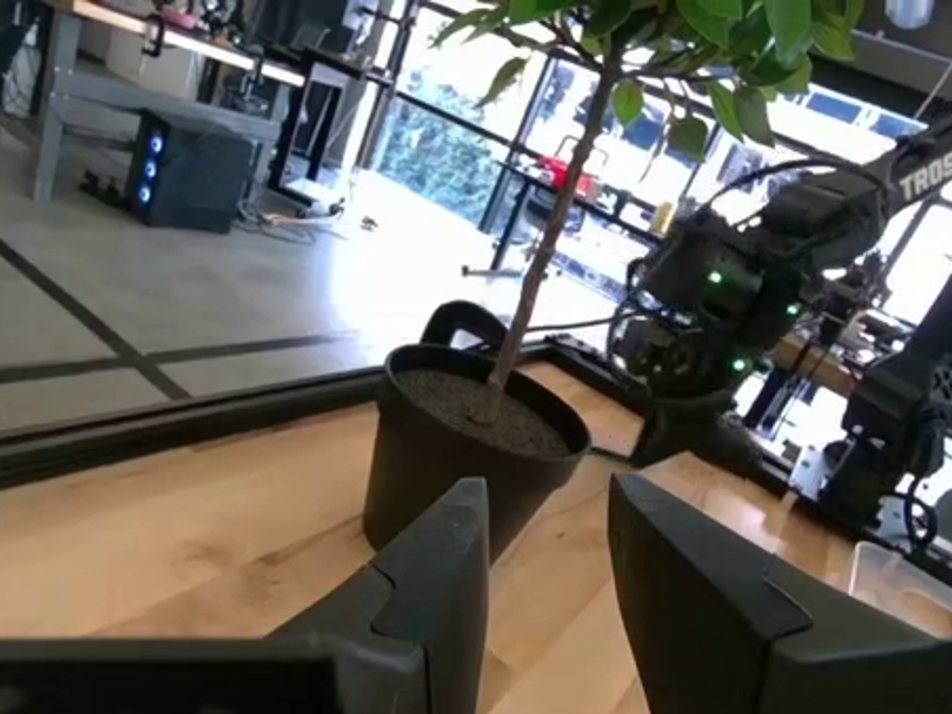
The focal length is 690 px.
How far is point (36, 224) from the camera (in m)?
2.728
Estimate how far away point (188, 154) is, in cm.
322.9
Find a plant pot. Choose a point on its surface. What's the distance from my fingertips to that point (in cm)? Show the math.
Where the fingertips would meet: at (546, 506), depth ~ 11.0 cm
Plant pot: at (426, 451), depth ~ 33.6 cm
Ahead = object depth - fingertip depth = 33.6 - 11.0 = 22.6 cm
Right of the fingertips ~ -3.8 cm
Down from the fingertips ~ 1.3 cm
Straight-line distance = sqrt(ahead**2 + right**2 + down**2) = sqrt(22.6**2 + (-3.8)**2 + 1.3**2) = 23.0 cm
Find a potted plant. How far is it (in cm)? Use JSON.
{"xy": [740, 45], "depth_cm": 28.4}
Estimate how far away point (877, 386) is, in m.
0.663
